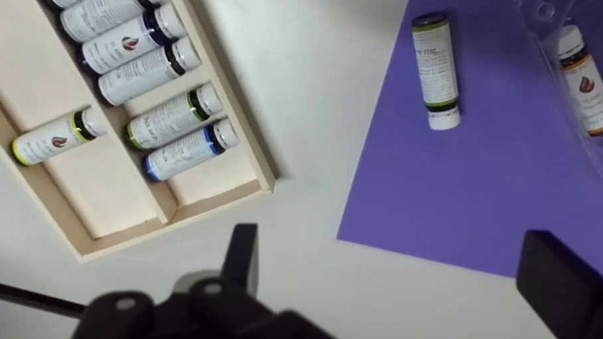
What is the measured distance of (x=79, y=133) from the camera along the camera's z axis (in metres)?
0.368

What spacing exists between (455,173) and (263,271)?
0.614 feet

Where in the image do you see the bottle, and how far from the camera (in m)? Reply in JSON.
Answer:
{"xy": [437, 74], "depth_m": 0.339}

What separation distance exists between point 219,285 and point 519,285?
0.337ft

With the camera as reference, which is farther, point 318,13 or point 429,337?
point 429,337

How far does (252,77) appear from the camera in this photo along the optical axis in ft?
1.214

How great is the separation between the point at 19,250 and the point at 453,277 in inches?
15.55

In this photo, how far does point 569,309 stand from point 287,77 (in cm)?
27.3

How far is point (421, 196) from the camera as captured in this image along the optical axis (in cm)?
40.0

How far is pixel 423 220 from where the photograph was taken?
16.08 inches

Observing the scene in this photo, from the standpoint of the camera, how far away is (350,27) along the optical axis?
1.154 ft

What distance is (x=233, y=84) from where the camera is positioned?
0.372 m

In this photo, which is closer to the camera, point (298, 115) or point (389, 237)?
point (298, 115)

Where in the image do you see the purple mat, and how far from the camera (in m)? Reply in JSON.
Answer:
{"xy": [490, 201], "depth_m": 0.398}

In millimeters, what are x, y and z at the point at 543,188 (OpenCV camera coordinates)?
(194, 15, 391)

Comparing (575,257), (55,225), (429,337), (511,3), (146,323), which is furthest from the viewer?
(429,337)

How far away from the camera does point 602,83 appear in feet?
1.102

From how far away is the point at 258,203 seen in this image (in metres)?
0.412

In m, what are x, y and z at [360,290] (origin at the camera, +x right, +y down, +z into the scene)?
(0.054, 0.111, 0.443)
